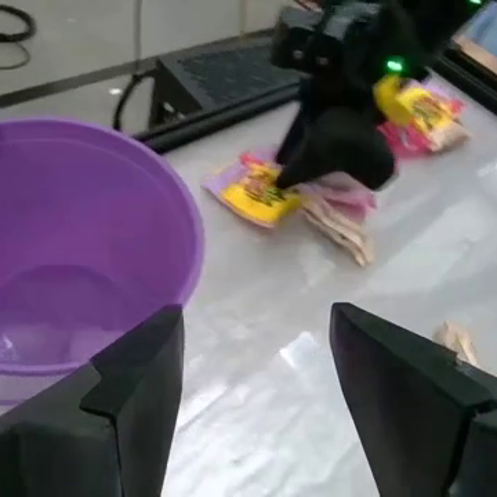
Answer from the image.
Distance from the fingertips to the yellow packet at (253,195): thirty centimetres.
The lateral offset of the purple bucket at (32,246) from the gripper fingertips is thirteen centimetres left.
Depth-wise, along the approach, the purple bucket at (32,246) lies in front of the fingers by eighteen centimetres.
